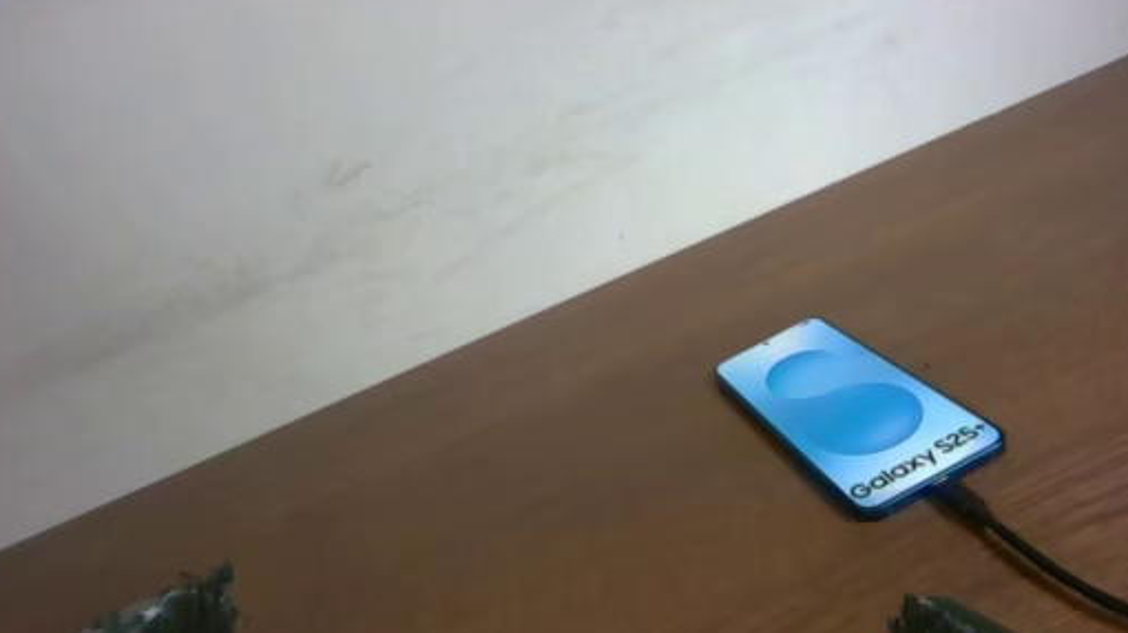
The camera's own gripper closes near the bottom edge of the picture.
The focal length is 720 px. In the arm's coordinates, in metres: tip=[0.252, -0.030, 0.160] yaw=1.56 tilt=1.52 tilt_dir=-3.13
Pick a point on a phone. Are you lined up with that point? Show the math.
Phone: pixel (879, 434)
Going straight down, the gripper lands: below the image
Gap right in the image ≈ 0.089 m
Gap up in the image ≈ 0.218 m
Image right, in the arm's axes = (cos(yaw), sin(yaw)) = (cos(1.56), sin(1.56)) = (0.011, 1.000)
Image up, in the arm's axes = (-sin(yaw), cos(yaw)) = (-1.000, 0.011)
Move = gap right × image right + gap up × image up = 0.089 × (0.011, 1.000) + 0.218 × (-1.000, 0.011) = (-0.217, 0.091) m
New position = tip + move = (0.252, -0.030) + (-0.217, 0.091) = (0.035, 0.061) m
Distance to move = √((-0.217)² + 0.091²) = 0.235 m
Lined up (within 0.02 m)? 0.235 ≥ 0.02, so no
